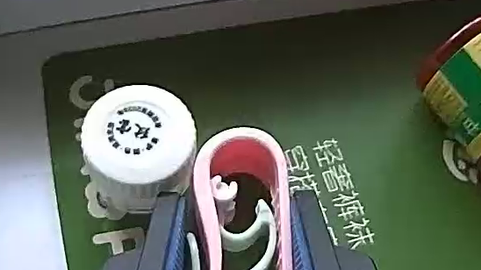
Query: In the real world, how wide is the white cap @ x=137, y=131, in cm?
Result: 2.6 cm
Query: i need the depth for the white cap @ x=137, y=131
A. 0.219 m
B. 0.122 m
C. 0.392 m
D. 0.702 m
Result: B
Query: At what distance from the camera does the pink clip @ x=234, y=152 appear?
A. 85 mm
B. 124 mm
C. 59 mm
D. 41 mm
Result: B
